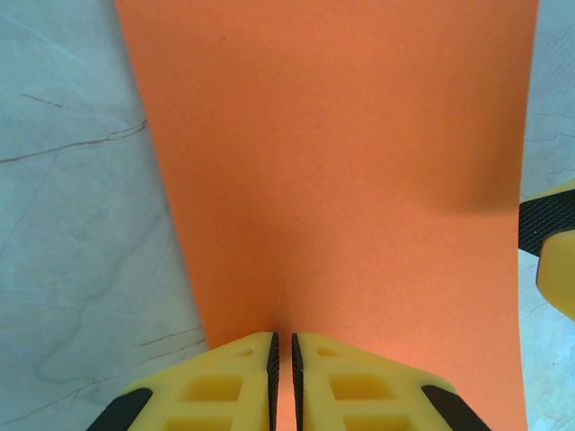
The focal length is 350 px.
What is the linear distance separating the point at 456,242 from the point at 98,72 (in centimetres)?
11.8

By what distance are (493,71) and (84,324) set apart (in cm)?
14.9

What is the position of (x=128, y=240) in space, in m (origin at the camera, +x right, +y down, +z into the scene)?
(-0.035, 0.005, 0.079)

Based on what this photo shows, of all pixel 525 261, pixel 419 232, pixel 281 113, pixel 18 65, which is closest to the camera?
pixel 18 65

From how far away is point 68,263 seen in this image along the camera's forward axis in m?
0.074

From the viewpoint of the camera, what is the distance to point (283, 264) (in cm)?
9.4

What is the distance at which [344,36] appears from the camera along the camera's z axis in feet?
0.297

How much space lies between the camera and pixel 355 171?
0.325 ft

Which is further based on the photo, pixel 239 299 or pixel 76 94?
pixel 239 299

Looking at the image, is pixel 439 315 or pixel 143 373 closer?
pixel 143 373

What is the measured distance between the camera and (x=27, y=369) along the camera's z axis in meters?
0.074

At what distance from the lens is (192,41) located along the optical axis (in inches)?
2.95

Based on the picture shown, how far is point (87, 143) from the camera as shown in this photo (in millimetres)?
73

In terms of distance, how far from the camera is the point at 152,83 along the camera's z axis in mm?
75

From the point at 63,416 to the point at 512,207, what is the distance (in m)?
0.158

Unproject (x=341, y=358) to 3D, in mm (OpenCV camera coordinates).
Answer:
(12, 29, 73)

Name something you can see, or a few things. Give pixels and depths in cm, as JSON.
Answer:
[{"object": "paper", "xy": [342, 162], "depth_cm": 9.7}]

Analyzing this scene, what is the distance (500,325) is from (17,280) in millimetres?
162
